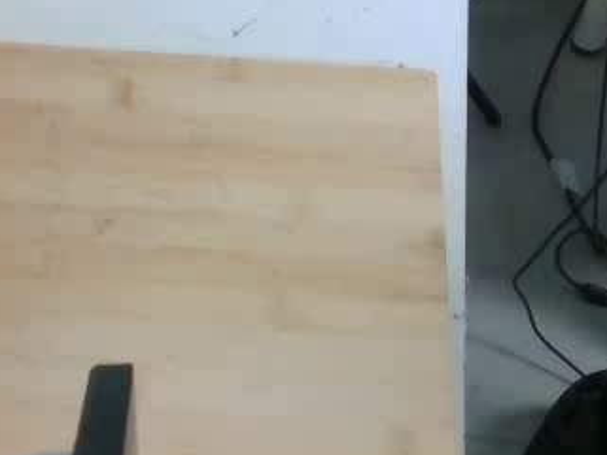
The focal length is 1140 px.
1. Compare the depth of point (490, 397) and point (261, 295). Which is farther? Reply in plain English.
In terms of distance to the camera, between point (490, 397) and point (261, 295) the larger belongs to point (490, 397).
2. Say how far point (97, 153) is from the board near (199, 304). Reply in plain English.
A straight line from point (97, 153) to the board near (199, 304) would be 11.7 centimeters long.
3. Roughly how far is point (284, 150) from point (358, 172) in the actual scene? Reply in plain English.
The 3D distance between point (284, 150) and point (358, 172) comes to 4.5 centimeters.
4. Range to the board near (199, 304)? Reply in plain English.
The board near (199, 304) sits 60.6 centimeters from the camera.
5. how far point (490, 397) from point (275, 165)
Reply in plain English.
The 3D distance between point (490, 397) and point (275, 165) comes to 67.5 centimeters.
6. i need the depth for point (284, 150)
Reply in plain English.
In camera coordinates, point (284, 150) has a depth of 67.1 centimeters.
7. Is it point (589, 355) or point (97, 153) that's closer to the camera? Reply in plain English.
Of point (589, 355) and point (97, 153), the camera is closer to point (97, 153).
8. Depth reading at point (358, 172)? Reply in plain English.
The distance between the lens and point (358, 172) is 66.9 centimeters.
